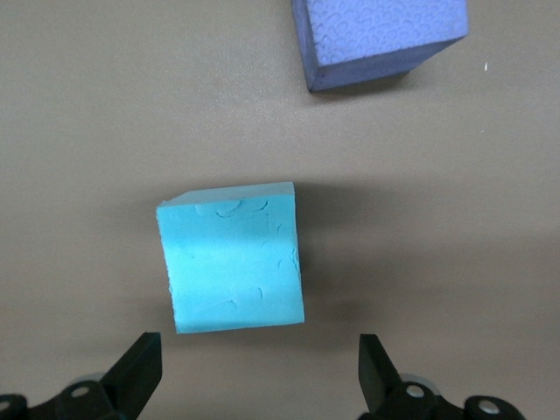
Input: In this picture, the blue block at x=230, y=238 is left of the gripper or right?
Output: left
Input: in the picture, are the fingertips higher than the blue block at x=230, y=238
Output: no
